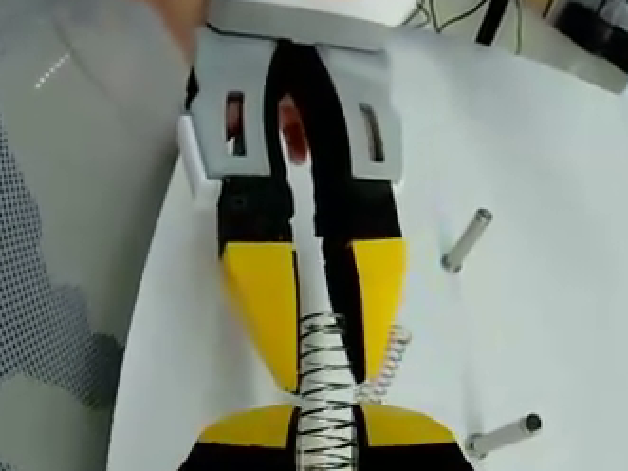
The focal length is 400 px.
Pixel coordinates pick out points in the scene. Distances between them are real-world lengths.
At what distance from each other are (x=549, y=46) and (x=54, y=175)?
4414 millimetres

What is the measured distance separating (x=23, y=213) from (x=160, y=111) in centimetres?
17.9

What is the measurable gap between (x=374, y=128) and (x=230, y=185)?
0.197 ft

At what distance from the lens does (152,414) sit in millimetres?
187

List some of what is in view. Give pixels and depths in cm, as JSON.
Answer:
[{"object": "spring", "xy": [325, 397], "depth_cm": 12.0}]

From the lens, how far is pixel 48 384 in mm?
178

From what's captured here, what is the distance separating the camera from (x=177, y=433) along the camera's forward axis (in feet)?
0.602

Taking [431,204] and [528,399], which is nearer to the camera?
[528,399]

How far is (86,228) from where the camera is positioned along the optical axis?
0.238 m

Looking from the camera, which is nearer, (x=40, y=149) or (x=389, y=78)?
(x=389, y=78)

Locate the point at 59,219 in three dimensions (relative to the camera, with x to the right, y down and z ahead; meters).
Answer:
(-0.157, -0.010, 0.214)

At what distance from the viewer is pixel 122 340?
24.2 centimetres

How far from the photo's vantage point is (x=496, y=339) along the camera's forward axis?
0.822ft

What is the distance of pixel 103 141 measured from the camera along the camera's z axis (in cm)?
26.2

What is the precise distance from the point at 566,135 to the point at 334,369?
0.510m

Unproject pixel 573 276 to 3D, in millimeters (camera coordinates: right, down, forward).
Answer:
(228, 37, 300)

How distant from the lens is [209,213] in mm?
278

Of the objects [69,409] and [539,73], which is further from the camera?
[539,73]
